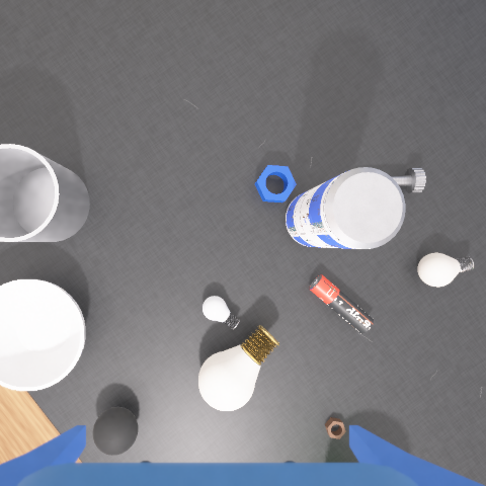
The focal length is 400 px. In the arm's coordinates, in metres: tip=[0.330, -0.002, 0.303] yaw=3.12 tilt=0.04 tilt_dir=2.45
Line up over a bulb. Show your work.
Bulb: pixel (219, 311)
Spot straight below the gripper: (209, 318)
Offset right in the image ≈ 0.008 m
Offset up in the image ≈ 0.007 m
Image right, in the arm's axes = (cos(yaw), sin(yaw)) = (cos(3.12), sin(3.12)) = (-1.000, 0.022)
Image up, in the arm's axes = (-sin(yaw), cos(yaw)) = (-0.022, -1.000)
Move = offset right × image right + offset up × image up = 0.008 × (-1.000, 0.022) + 0.007 × (-0.022, -1.000) = (-0.008, -0.007) m
Goal = tip + move = (0.330, -0.002) + (-0.008, -0.007) = (0.322, -0.009) m
Length of the move = √((-0.008)² + (-0.007)²) = 0.011 m
Lined up to begin with (within 0.02 m)? 0.011 < 0.02, so yes
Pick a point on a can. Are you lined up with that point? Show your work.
Can: pixel (348, 212)
Spot straight below the gripper: (209, 318)
Offset right in the image ≈ 0.086 m
Offset up in the image ≈ 0.090 m
Image right, in the arm's axes = (cos(yaw), sin(yaw)) = (cos(3.12), sin(3.12)) = (-1.000, 0.022)
Image up, in the arm's axes = (-sin(yaw), cos(yaw)) = (-0.022, -1.000)
Move = offset right × image right + offset up × image up = 0.086 × (-1.000, 0.022) + 0.090 × (-0.022, -1.000) = (-0.088, -0.088) m
Goal = tip + move = (0.330, -0.002) + (-0.088, -0.088) = (0.242, -0.090) m
Length of the move = √((-0.088)² + (-0.088)²) = 0.124 m
Lined up (within 0.02 m)? 0.124 ≥ 0.02, so no
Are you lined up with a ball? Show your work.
Ball: pixel (115, 430)
Spot straight below the gripper: (209, 318)
Offset right in the image ≈ -0.081 m
Offset up in the image ≈ -0.092 m
Image right, in the arm's axes = (cos(yaw), sin(yaw)) = (cos(3.12), sin(3.12)) = (-1.000, 0.022)
Image up, in the arm's axes = (-sin(yaw), cos(yaw)) = (-0.022, -1.000)
Move = offset right × image right + offset up × image up = -0.081 × (-1.000, 0.022) + (-0.092) × (-0.022, -1.000) = (0.083, 0.090) m
Goal = tip + move = (0.330, -0.002) + (0.083, 0.090) = (0.413, 0.088) m
Length of the move = √(0.083² + 0.090²) = 0.122 m
Lined up (within 0.02 m)? 0.122 ≥ 0.02, so no
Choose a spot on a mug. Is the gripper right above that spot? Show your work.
Mug: pixel (19, 195)
Spot straight below the gripper: (209, 318)
Offset right in the image ≈ -0.178 m
Offset up in the image ≈ 0.114 m
Image right, in the arm's axes = (cos(yaw), sin(yaw)) = (cos(3.12), sin(3.12)) = (-1.000, 0.022)
Image up, in the arm's axes = (-sin(yaw), cos(yaw)) = (-0.022, -1.000)
Move = offset right × image right + offset up × image up = -0.178 × (-1.000, 0.022) + 0.114 × (-0.022, -1.000) = (0.175, -0.118) m
Goal = tip + move = (0.330, -0.002) + (0.175, -0.118) = (0.505, -0.120) m
Length of the move = √(0.175² + (-0.118)²) = 0.211 m
Lined up (within 0.02 m)? 0.211 ≥ 0.02, so no
